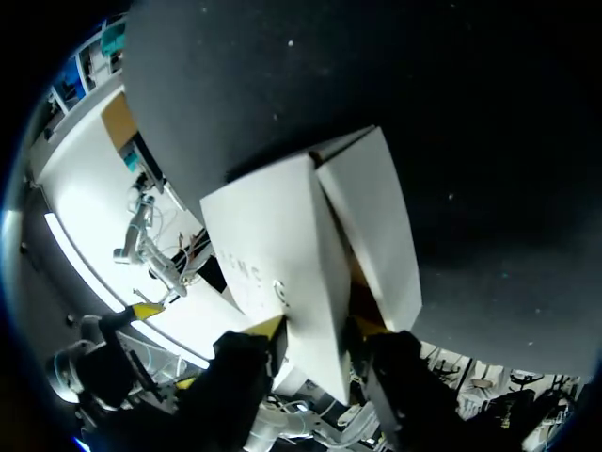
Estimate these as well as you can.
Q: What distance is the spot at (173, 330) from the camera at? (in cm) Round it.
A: That's 244 centimeters.
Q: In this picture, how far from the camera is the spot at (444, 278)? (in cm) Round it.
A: It's about 10 centimeters away.
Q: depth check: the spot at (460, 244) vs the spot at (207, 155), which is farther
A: Probably the spot at (207, 155).
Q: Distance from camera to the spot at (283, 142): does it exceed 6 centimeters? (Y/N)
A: Y
